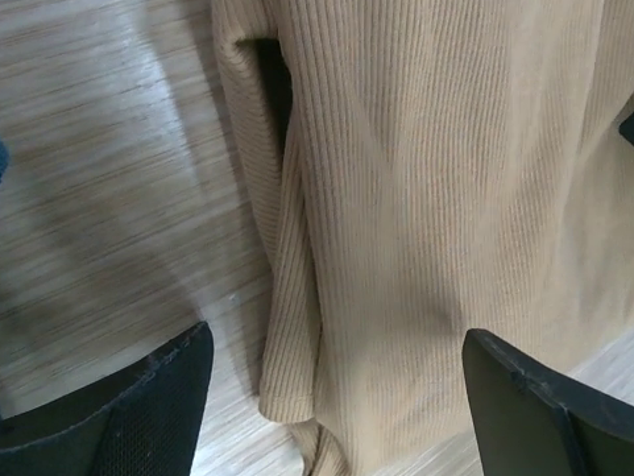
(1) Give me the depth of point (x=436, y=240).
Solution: 14.8 centimeters
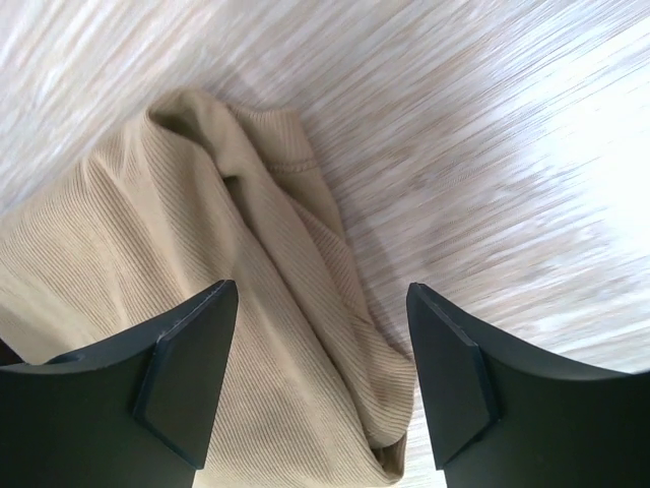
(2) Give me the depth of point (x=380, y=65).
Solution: 13.6 centimeters
